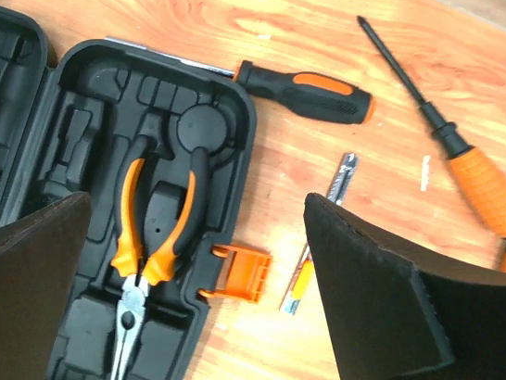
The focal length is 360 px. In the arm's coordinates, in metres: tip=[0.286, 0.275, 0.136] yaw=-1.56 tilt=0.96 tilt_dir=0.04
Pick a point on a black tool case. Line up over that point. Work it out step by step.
Black tool case: at (21, 129)
Spot straight below the gripper: (205, 198)
Offset right in the picture ~ -0.128 m
Offset up in the picture ~ 0.046 m
Picture right, in the arm's axes = (cos(yaw), sin(yaw)) = (cos(-1.56), sin(-1.56)) = (0.011, -1.000)
Picture up, in the arm's axes = (-sin(yaw), cos(yaw)) = (1.000, 0.011)
Move = offset right * picture right + offset up * picture up = -0.128 * (0.011, -1.000) + 0.046 * (1.000, 0.011) = (0.045, 0.129) m
New position = tip + move = (0.286, 0.275) + (0.045, 0.129) = (0.331, 0.404) m
Length of the move = sqrt(0.045**2 + 0.129**2) = 0.137 m
Already lined up (within 0.02 m)? 0.137 >= 0.02, so no
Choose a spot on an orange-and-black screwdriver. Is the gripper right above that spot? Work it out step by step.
Orange-and-black screwdriver: at (485, 185)
Spot straight below the gripper: (205, 198)
Offset right in the picture ~ 0.185 m
Offset up in the picture ~ 0.008 m
Picture right, in the arm's axes = (cos(yaw), sin(yaw)) = (cos(-1.56), sin(-1.56)) = (0.011, -1.000)
Picture up, in the arm's axes = (-sin(yaw), cos(yaw)) = (1.000, 0.011)
Move = offset right * picture right + offset up * picture up = 0.185 * (0.011, -1.000) + 0.008 * (1.000, 0.011) = (0.010, -0.185) m
New position = tip + move = (0.286, 0.275) + (0.010, -0.185) = (0.296, 0.090) m
Length of the move = sqrt(0.010**2 + (-0.185)**2) = 0.185 m
Lined up (within 0.02 m)? 0.185 >= 0.02, so no
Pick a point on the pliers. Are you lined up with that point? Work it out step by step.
Pliers: at (159, 268)
Spot straight below the gripper: (205, 198)
Offset right in the picture ~ -0.029 m
Offset up in the picture ~ -0.044 m
Picture right, in the arm's axes = (cos(yaw), sin(yaw)) = (cos(-1.56), sin(-1.56)) = (0.011, -1.000)
Picture up, in the arm's axes = (-sin(yaw), cos(yaw)) = (1.000, 0.011)
Move = offset right * picture right + offset up * picture up = -0.029 * (0.011, -1.000) + (-0.044) * (1.000, 0.011) = (-0.044, 0.029) m
New position = tip + move = (0.286, 0.275) + (-0.044, 0.029) = (0.242, 0.304) m
Length of the move = sqrt((-0.044)**2 + 0.029**2) = 0.053 m
Lined up (within 0.02 m)? 0.053 >= 0.02, so no
